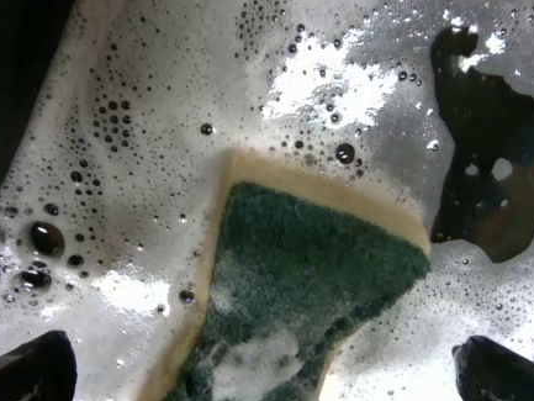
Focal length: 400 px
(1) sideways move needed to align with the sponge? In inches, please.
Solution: Right 0.5 inches
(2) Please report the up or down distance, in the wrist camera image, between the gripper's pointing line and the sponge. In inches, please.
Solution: Up 0.9 inches
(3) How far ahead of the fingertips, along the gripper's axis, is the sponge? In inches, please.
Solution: 0.3 inches
